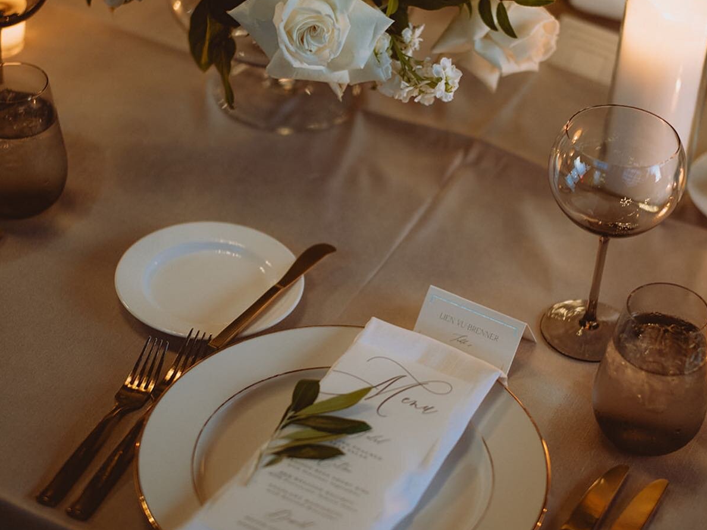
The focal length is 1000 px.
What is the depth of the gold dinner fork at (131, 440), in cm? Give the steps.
Endpoints: (205, 337), (76, 520)
True span ≈ 18.4 cm
Apparent span = √((205 − 76)² + (520 − 337)²) = 224 px
Distance = focal length × true span ÷ apparent span = 1000 × 18.4 ÷ 224 = 82.1 cm
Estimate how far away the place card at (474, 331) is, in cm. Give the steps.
Endpoints: (429, 287), (534, 341)
True span ≈ 11.3 cm
Apparent span = √((534 − 429)² + (341 − 287)²) = 118 px
Distance = focal length × true span ÷ apparent span = 1000 × 11.3 ÷ 118 = 95.8 cm
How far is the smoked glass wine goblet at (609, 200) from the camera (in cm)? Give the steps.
Endpoints: (651, 113), (542, 337)
True span ≈ 23.6 cm
Apparent span = √((651 − 542)² + (337 − 113)²) = 249 px
Distance = focal length × true span ÷ apparent span = 1000 × 23.6 ÷ 249 = 94.8 cm
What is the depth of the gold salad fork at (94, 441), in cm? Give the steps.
Endpoints: (167, 340), (49, 507)
True span ≈ 17.9 cm
Apparent span = √((167 − 49)² + (507 − 340)²) = 204 px
Distance = focal length × true span ÷ apparent span = 1000 × 17.9 ÷ 204 = 87.7 cm
